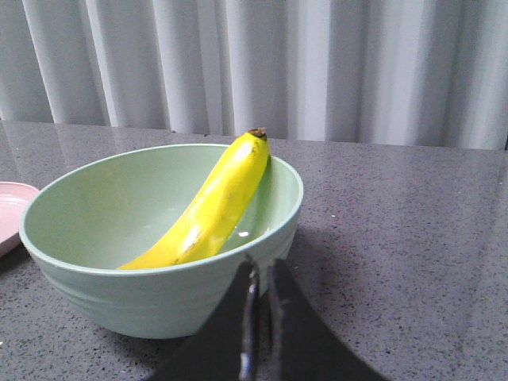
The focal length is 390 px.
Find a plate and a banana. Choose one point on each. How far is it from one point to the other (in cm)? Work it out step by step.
Plate: pixel (17, 194), depth ≈ 47.4 cm
Banana: pixel (198, 234), depth ≈ 30.4 cm
Difference across the image ≈ 24.6 cm
Depth difference = 47.4 - 30.4 = 17.0 cm
Straight-line distance = sqrt(difference across the image^2 + depth difference^2) = sqrt(24.6^2 + 17.0^2) = 29.9 cm
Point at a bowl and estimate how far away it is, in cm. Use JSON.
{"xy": [106, 210], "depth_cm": 34.5}
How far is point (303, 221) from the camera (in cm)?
42.5
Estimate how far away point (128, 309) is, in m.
0.223
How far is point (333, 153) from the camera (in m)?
0.608
